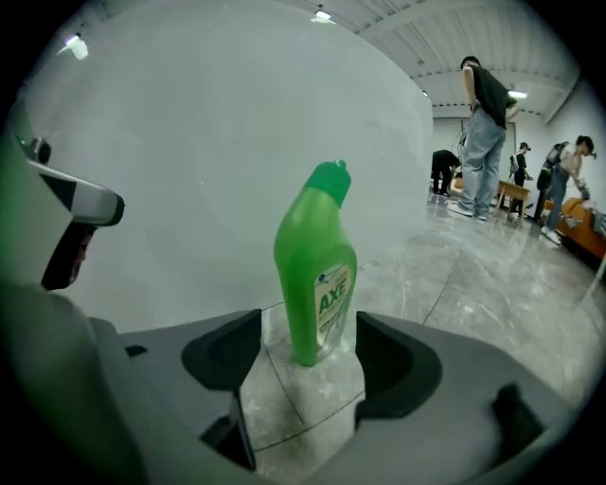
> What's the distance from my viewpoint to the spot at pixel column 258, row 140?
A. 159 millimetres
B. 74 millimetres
A
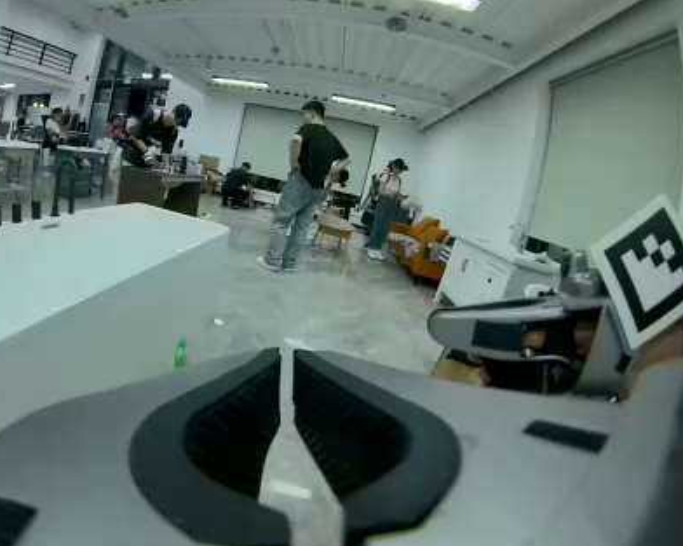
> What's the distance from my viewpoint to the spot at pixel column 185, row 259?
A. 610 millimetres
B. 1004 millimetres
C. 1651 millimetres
B
